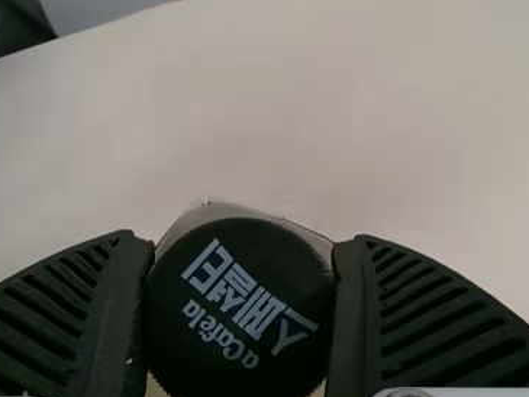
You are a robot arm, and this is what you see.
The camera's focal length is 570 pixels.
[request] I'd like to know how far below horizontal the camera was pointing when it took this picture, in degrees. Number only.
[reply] 60
